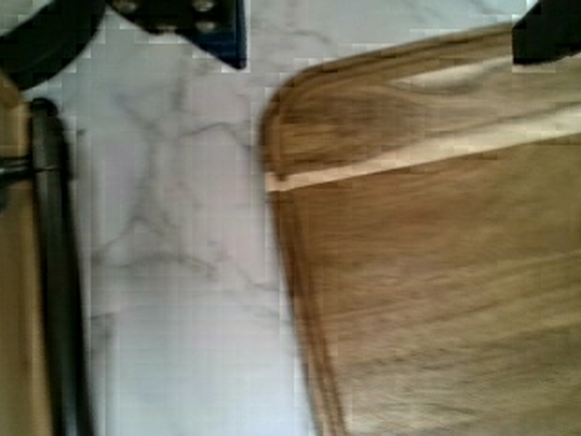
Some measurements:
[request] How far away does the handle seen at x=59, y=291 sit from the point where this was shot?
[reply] 28.4 cm
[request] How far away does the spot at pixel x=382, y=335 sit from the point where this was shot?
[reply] 34.5 cm
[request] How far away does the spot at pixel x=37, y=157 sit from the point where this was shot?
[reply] 30.6 cm
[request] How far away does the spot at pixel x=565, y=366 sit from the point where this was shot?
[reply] 33.6 cm
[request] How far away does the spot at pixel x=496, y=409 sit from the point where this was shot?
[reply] 33.1 cm
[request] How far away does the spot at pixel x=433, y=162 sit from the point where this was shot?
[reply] 37.6 cm
